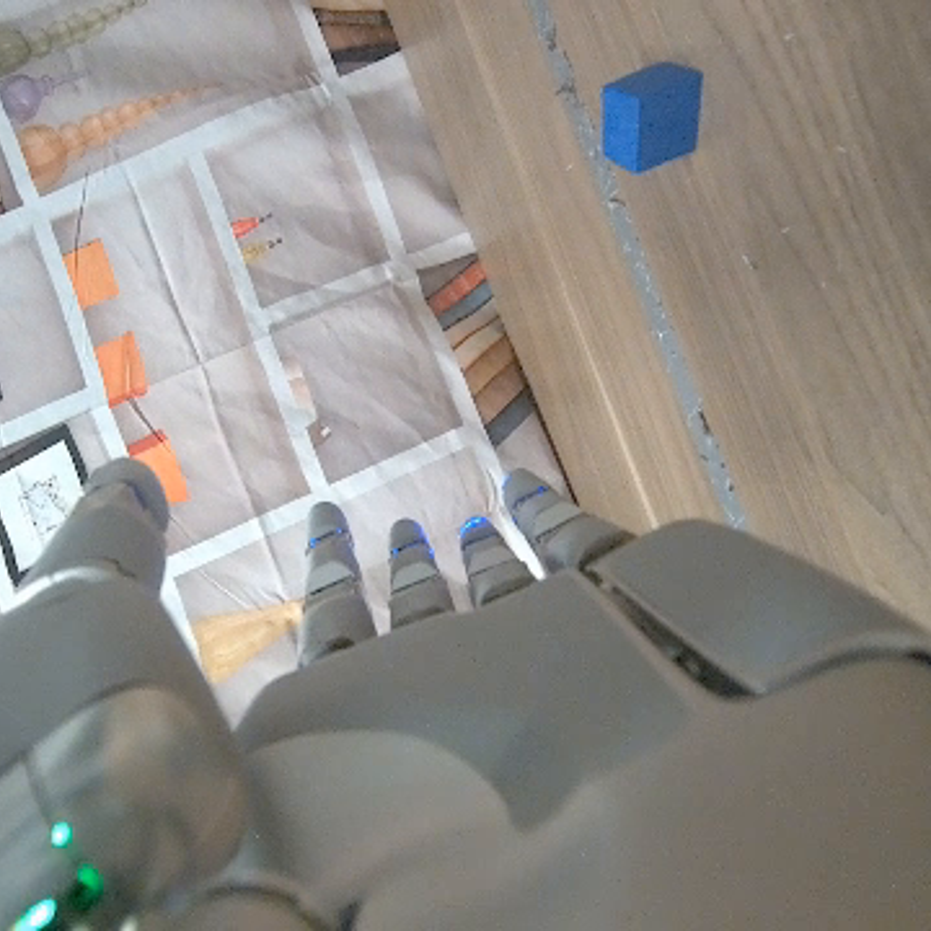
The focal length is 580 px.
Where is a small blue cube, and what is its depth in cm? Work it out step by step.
Pixel: (652, 102)
Edge pixels: (603, 117), (699, 117)
Apparent span = 699 - 603 = 96 px
Actual span ≈ 3.4 cm
Distance from the camera = focal length × actual span / apparent span = 580 × 3.4 / 96 = 20.5 cm
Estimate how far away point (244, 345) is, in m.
0.537
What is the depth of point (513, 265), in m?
0.469
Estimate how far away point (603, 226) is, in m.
0.309
